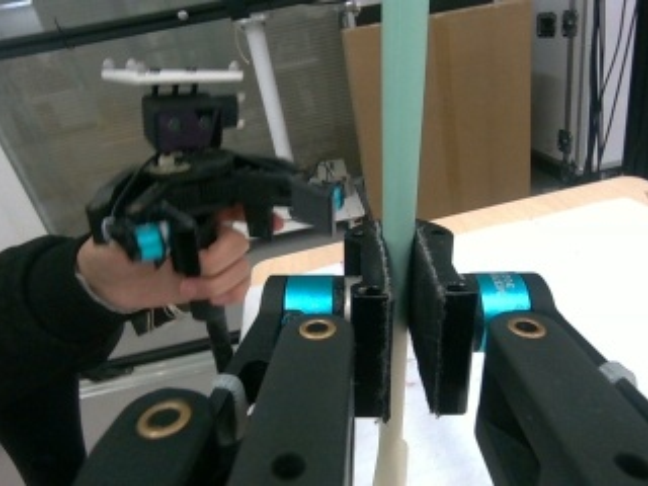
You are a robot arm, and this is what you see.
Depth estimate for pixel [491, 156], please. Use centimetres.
192.4
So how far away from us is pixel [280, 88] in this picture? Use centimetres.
229.3
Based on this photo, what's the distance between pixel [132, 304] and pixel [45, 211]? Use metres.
2.472
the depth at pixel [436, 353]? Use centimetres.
7.8
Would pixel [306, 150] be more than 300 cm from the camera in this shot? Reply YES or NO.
NO
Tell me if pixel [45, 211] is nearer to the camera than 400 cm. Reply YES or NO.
YES
